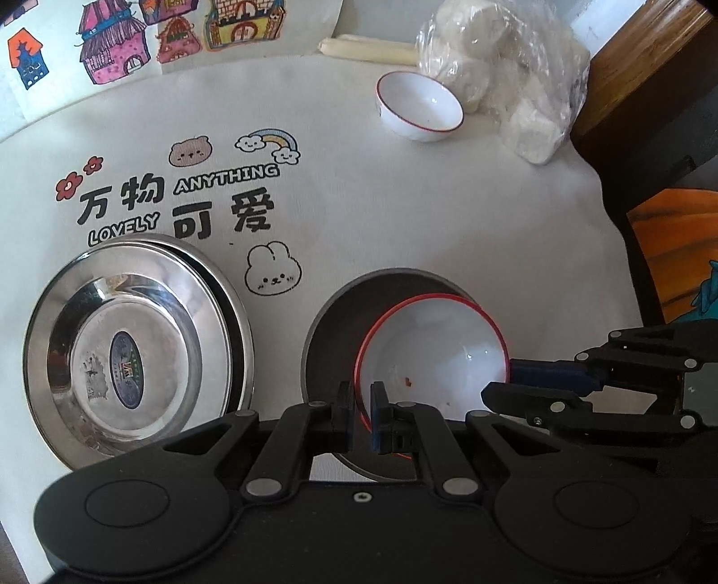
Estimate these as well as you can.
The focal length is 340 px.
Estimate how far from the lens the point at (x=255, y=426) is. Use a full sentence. From where the picture was taken, the point at (x=255, y=426) is about 0.092m away.
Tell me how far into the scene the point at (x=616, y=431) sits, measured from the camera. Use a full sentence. The point at (x=616, y=431) has a depth from the camera of 0.096m.
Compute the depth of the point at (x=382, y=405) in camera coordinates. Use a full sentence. Seen from the camera, the point at (x=382, y=405) lies at a depth of 0.115m.
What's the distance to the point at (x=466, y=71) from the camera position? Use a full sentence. The depth of the point at (x=466, y=71) is 0.268m.
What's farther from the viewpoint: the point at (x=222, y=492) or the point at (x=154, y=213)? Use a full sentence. Depth comparison of the point at (x=222, y=492) and the point at (x=154, y=213): the farther is the point at (x=154, y=213).
